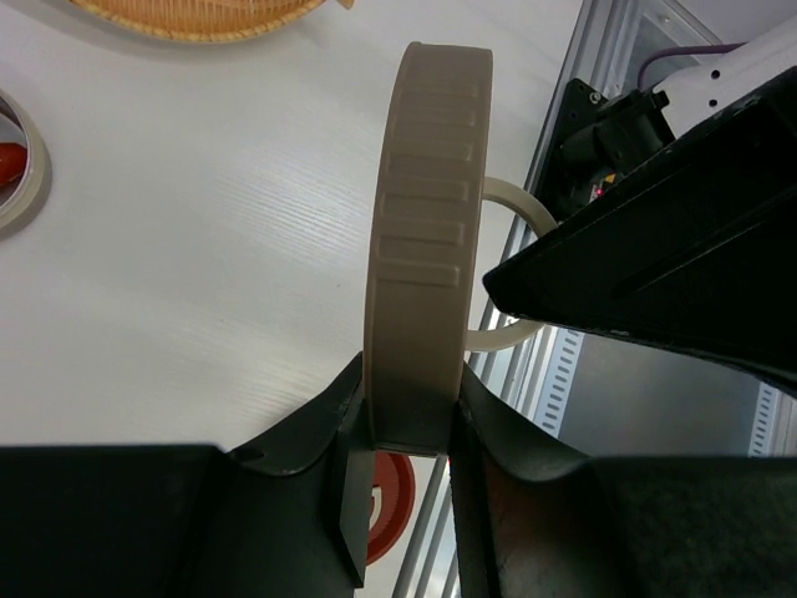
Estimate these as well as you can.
(1) Moving the beige round lid horizontally to reach the orange woven dish near <201, 19>: right or left?
Solution: left
(2) To put the orange woven dish near <201, 19> at the beige round lid, which way in the frame must it move? Answer with up or down.
Solution: down
(3) Seen from the camera, does the orange woven dish near <201, 19> have to move closer or farther to get over to the beige round lid?
Solution: closer
(4) Is the beige round lid too big across to fit between gripper fingers set to 5 cm?
Solution: no
